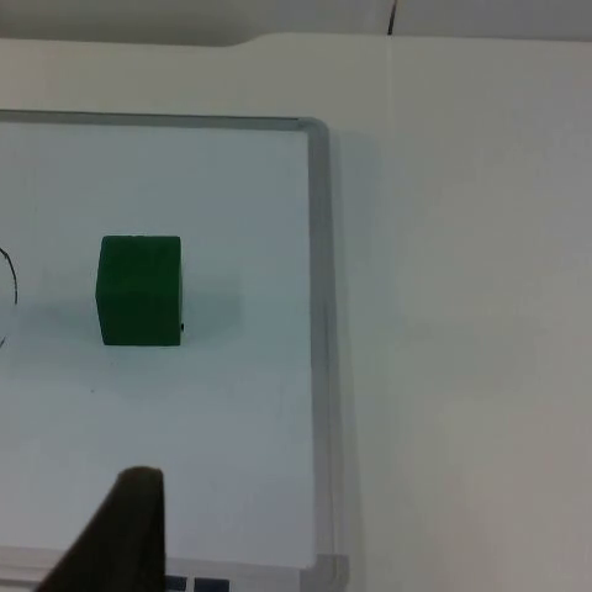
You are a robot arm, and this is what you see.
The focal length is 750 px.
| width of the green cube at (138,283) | 0.049 m |
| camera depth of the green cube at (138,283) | 0.437 m |
